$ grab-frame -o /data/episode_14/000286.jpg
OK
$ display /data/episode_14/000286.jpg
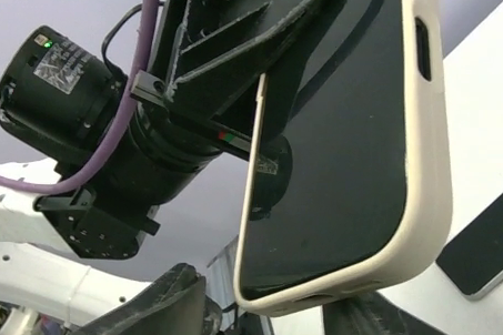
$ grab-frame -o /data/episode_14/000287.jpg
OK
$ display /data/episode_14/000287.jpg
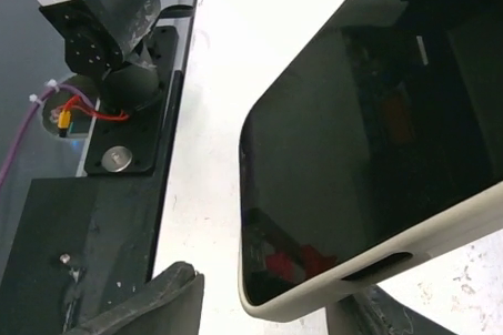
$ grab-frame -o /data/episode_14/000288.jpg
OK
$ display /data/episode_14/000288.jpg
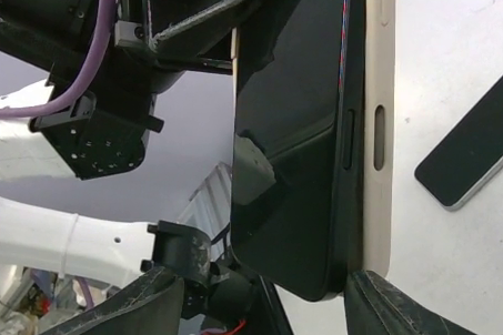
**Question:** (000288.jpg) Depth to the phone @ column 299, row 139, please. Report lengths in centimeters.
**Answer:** 15.1 cm

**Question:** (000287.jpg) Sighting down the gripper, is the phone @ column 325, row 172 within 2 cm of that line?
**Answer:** no

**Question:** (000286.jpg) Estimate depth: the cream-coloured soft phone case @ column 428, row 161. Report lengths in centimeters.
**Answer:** 9.9 cm

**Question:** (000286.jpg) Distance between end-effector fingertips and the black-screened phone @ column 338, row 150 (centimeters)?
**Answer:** 4.8 cm

